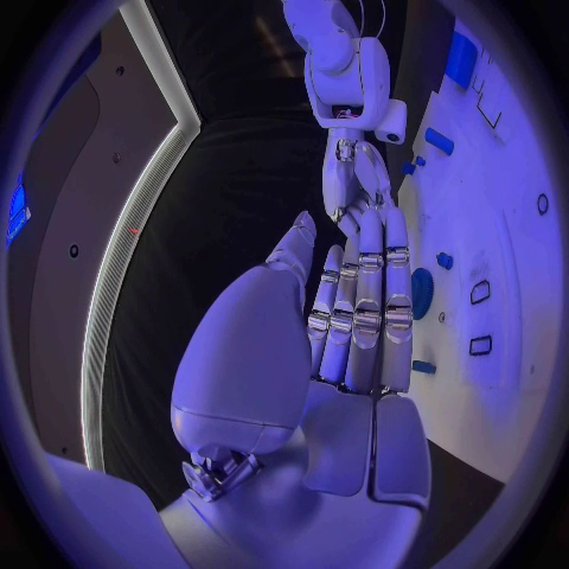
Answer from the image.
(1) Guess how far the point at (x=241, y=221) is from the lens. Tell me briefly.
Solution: Around 72.5 centimeters.
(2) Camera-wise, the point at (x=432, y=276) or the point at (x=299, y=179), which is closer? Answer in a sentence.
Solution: That's the point at (x=432, y=276).
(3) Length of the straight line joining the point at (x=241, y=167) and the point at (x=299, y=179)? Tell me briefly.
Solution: Best guess: 33.9 centimeters.
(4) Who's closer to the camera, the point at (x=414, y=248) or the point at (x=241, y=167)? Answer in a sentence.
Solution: The point at (x=414, y=248) is closer.
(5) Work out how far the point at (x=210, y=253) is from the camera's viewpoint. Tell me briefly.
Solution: Close to 73.5 centimeters.
